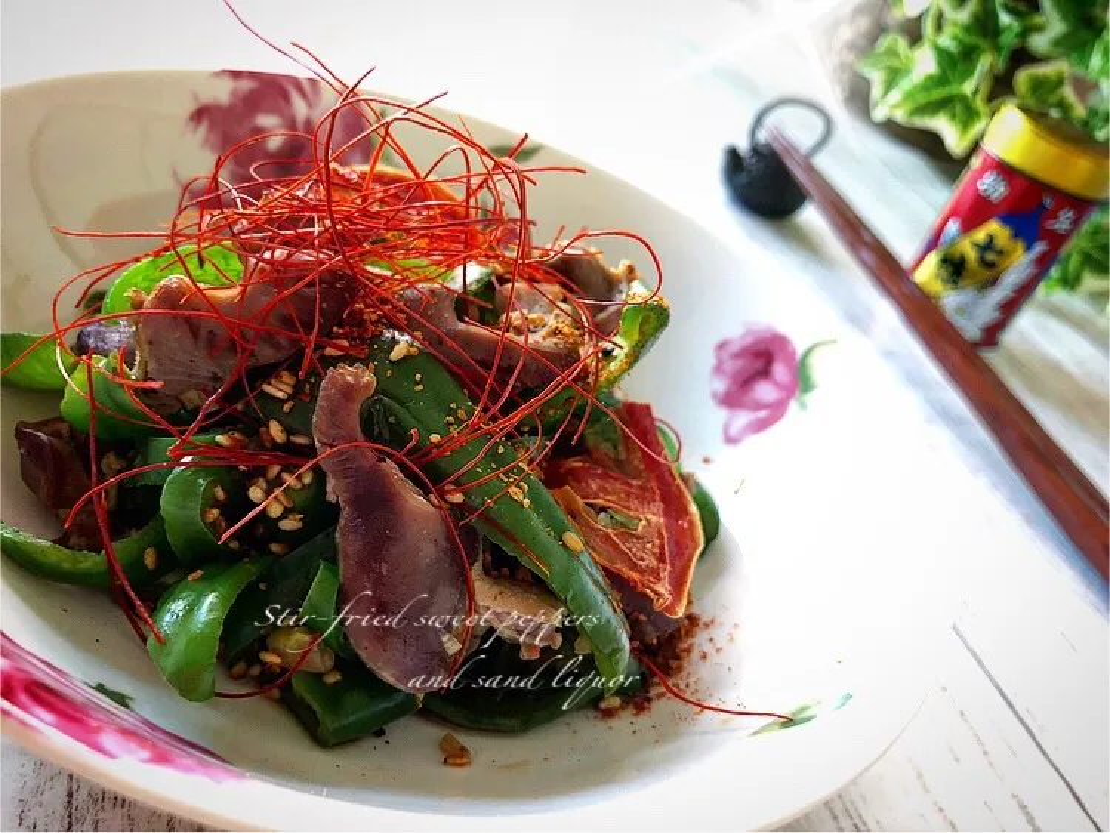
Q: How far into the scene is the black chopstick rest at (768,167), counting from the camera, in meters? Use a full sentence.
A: Relative to the camera, the black chopstick rest at (768,167) sits at a depth of 0.366m.
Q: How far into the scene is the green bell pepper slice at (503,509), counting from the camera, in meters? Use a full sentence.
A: Relative to the camera, the green bell pepper slice at (503,509) sits at a depth of 0.187m.
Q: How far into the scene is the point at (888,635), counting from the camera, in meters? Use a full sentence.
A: Relative to the camera, the point at (888,635) sits at a depth of 0.190m.
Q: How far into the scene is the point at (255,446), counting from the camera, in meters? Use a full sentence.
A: Relative to the camera, the point at (255,446) sits at a depth of 0.192m.
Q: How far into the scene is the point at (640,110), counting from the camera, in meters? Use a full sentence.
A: Relative to the camera, the point at (640,110) sits at a depth of 0.442m.
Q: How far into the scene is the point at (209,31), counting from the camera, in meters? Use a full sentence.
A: Relative to the camera, the point at (209,31) sits at a depth of 0.328m.
